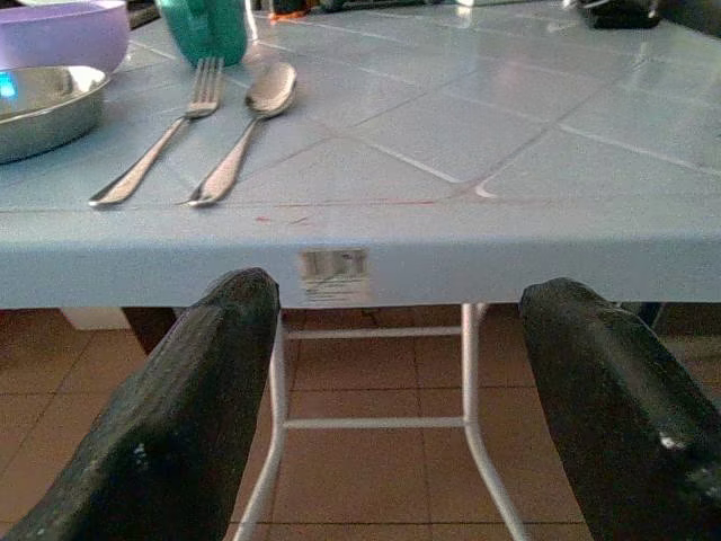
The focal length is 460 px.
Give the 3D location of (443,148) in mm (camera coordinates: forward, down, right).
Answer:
(279, -72, 51)

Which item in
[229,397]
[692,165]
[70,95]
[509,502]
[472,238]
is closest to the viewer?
[229,397]

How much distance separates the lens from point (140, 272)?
221 millimetres

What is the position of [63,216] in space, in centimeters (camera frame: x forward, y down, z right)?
(23.5, -2.6, -15.4)

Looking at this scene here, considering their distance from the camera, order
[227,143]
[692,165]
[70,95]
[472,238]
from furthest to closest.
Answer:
1. [70,95]
2. [227,143]
3. [692,165]
4. [472,238]

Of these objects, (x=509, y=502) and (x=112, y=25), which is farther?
(x=509, y=502)

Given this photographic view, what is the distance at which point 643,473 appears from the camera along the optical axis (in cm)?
6.0

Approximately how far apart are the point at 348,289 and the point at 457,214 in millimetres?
64

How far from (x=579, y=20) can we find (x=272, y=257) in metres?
0.555

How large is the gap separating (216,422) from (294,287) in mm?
156

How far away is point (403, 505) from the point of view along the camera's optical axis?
80.7 centimetres

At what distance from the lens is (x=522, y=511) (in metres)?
0.787

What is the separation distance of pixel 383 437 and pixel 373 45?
697 mm

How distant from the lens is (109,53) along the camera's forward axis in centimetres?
42.8

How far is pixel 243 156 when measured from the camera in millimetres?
282

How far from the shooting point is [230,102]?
36.5cm

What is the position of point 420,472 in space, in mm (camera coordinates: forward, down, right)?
(840, 381, 110)

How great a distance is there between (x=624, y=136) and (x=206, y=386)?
30.5 cm

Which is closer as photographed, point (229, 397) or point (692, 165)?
point (229, 397)

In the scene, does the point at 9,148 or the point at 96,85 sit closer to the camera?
the point at 9,148

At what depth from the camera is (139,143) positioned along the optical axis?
0.306m

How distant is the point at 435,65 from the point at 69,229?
0.339 meters

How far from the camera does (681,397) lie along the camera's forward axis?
0.060 m
